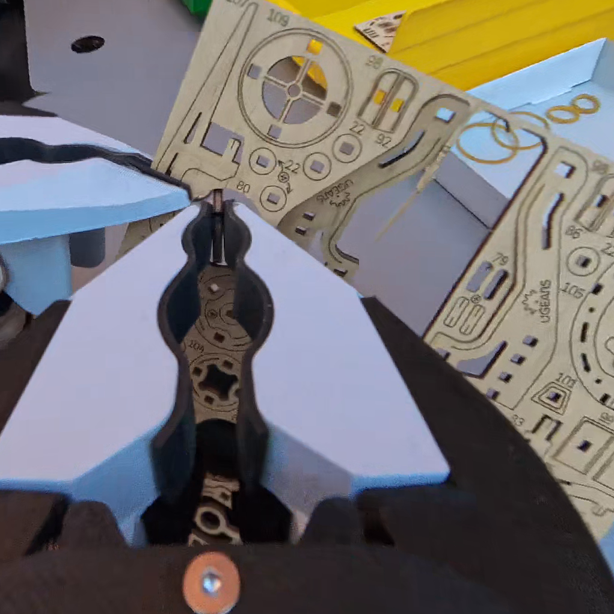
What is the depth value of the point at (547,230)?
0.145 m.
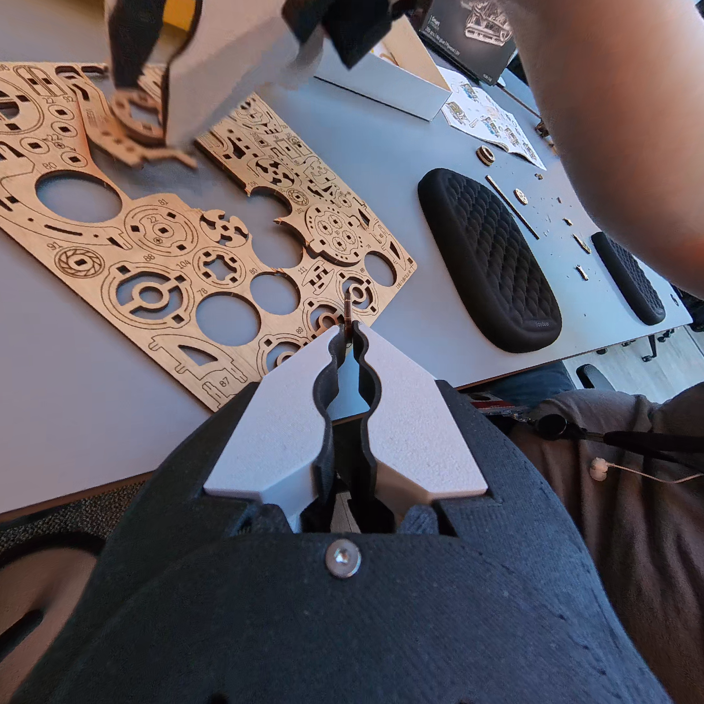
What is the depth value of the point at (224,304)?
0.131 m.
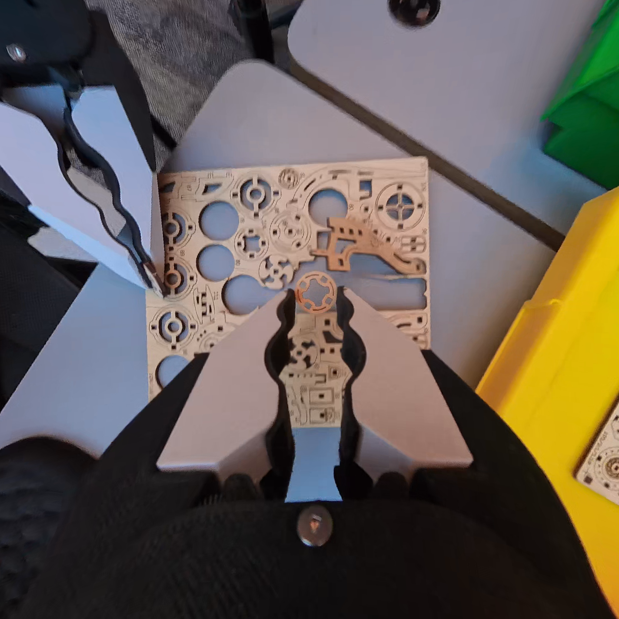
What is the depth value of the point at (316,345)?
0.188 m.
